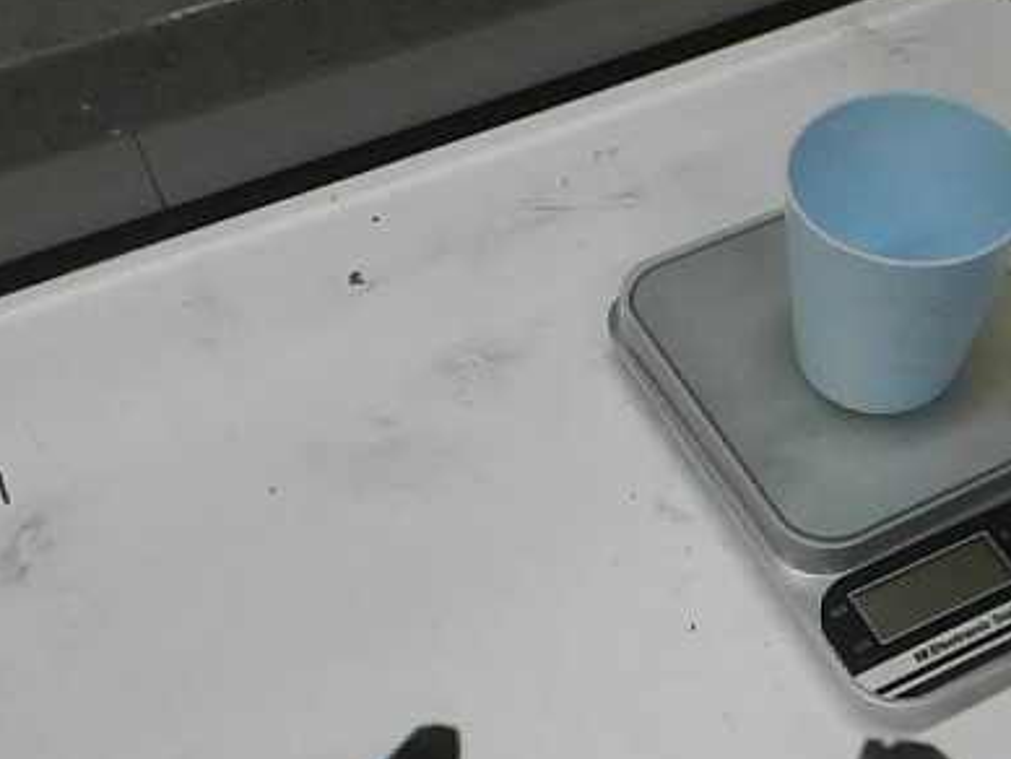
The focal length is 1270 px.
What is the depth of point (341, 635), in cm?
43.1
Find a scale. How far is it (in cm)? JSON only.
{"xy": [955, 541], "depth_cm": 42.4}
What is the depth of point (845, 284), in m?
0.376
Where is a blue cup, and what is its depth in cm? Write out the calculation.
Pixel: (908, 185)
Endpoints: (819, 389), (948, 99)
Size in the image = sqrt((948 - 819)**2 + (389 - 99)**2) = 317 px
True size ~ 9.9 cm
Distance = focal length * true size / size in the image = 1270 * 9.9 / 317 = 39.7 cm
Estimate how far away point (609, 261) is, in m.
0.534
